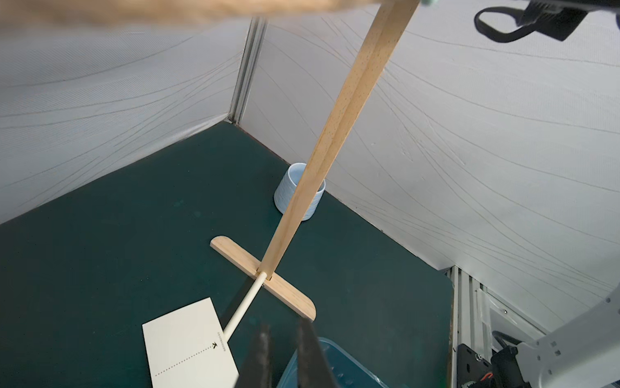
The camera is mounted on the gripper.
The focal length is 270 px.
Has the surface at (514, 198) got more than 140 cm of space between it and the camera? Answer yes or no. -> No
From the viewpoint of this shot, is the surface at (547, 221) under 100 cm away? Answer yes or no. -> Yes
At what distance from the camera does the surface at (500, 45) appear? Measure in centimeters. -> 50.8 cm, roughly.
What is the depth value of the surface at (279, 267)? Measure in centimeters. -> 53.3 cm or so.
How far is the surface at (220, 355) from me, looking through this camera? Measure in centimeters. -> Looks like 37.9 cm.
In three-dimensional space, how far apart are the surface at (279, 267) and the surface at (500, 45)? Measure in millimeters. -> It's about 547 mm.
